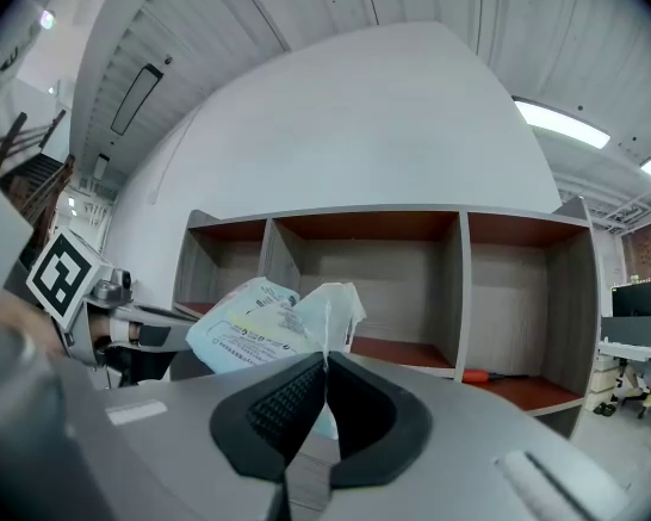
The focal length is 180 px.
For this image, determine the depth of the surface at column 421, row 328. Roughly is fine. Maybe 0.30m.
Compute the depth of the surface at column 384, row 330 in camera coordinates. Roughly is fine. The camera is 0.32m from the surface at column 384, row 330.
Say the depth of the surface at column 345, row 130. Roughly is fine. I'd say 0.47m.
Camera-to-surface at column 394, row 260 range? Roughly is fine. About 0.35m.
